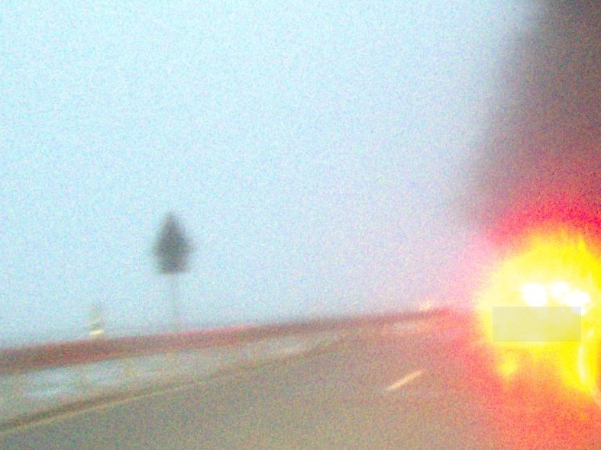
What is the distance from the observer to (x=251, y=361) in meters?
23.9

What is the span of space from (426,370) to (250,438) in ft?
31.6

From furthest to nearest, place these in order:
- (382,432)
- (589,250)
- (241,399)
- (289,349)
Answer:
(589,250)
(289,349)
(241,399)
(382,432)

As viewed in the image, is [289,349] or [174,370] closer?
[174,370]

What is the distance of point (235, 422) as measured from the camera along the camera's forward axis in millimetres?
13951

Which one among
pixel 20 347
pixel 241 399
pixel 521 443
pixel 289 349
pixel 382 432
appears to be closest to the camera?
pixel 521 443

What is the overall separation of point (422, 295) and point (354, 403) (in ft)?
109

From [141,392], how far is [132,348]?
161 cm

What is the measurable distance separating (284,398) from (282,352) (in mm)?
10009

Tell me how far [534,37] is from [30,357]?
2414 cm

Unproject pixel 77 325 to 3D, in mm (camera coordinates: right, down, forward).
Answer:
(-3166, 1384, 18163)

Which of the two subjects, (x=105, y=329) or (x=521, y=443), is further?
(x=105, y=329)

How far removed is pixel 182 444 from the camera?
1199 cm

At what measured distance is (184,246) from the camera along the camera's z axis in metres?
22.6

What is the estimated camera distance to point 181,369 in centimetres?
2161

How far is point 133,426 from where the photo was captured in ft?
44.2

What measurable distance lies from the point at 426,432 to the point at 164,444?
2646 millimetres

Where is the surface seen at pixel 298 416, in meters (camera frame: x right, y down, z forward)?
(-0.02, 2.08, 14.10)

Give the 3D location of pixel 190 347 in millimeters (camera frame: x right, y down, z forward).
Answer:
(-1902, 2051, 21943)

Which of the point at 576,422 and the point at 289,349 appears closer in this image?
the point at 576,422

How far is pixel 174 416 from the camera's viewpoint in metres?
14.3

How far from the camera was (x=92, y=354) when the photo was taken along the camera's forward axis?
17.5 meters

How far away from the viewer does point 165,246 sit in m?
22.7
